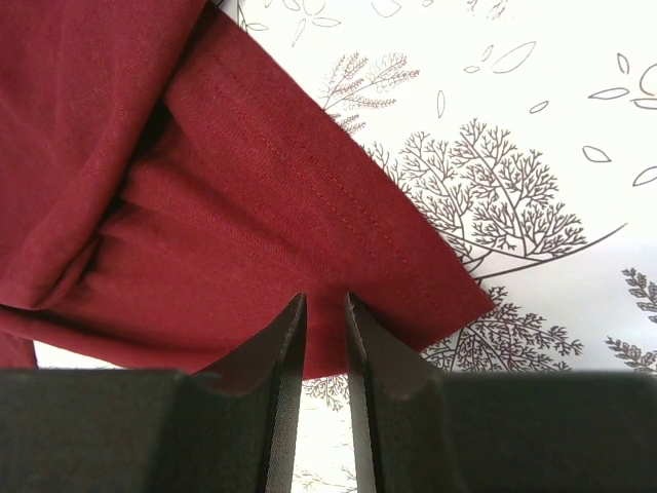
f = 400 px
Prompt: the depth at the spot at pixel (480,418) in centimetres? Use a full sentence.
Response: Seen from the camera, the spot at pixel (480,418) lies at a depth of 3.2 centimeters.

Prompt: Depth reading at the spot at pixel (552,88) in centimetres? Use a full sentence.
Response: The depth of the spot at pixel (552,88) is 10.0 centimeters.

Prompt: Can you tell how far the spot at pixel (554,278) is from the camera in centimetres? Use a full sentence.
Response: Seen from the camera, the spot at pixel (554,278) lies at a depth of 11.4 centimeters.

